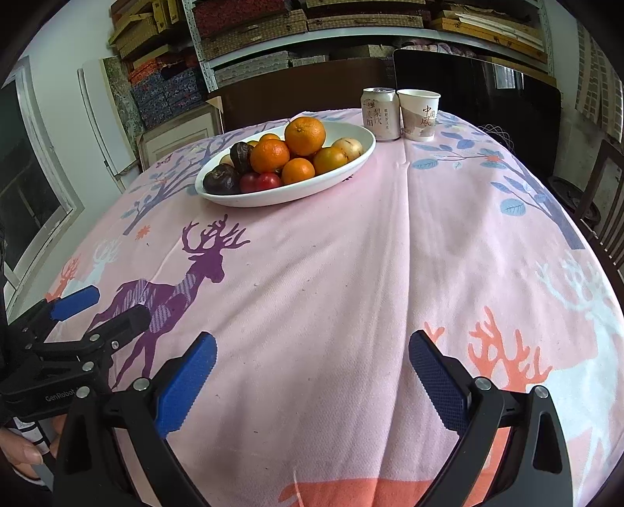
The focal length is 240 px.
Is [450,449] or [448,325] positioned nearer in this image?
[450,449]

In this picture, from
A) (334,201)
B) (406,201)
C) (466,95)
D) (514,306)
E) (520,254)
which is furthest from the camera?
(466,95)

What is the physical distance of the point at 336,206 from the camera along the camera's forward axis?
246 millimetres

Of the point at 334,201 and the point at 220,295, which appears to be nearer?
the point at 220,295

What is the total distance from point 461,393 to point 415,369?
44mm

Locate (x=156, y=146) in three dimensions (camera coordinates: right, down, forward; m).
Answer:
(-0.932, -0.658, 1.121)

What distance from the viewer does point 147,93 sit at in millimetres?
1001

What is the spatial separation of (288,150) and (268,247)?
0.12 meters

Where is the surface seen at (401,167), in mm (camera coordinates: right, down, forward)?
(115, -112, 283)

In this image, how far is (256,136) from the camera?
0.40 meters

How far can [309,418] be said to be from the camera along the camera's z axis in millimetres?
112

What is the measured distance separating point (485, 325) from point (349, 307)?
0.321 feet

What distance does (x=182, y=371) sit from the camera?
2.91 inches

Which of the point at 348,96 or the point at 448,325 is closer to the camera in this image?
the point at 448,325

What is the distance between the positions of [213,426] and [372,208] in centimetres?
23.0

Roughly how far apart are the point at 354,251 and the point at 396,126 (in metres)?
0.27

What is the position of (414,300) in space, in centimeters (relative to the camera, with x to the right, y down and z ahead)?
(7.0, 3.1, 15.2)

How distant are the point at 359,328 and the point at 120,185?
5.291 feet

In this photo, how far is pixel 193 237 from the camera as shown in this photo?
0.849 feet

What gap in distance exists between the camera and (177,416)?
0.203 feet

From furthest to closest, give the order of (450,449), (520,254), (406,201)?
(406,201) → (520,254) → (450,449)

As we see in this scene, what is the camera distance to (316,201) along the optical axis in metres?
0.26

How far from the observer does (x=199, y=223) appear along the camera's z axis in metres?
0.28
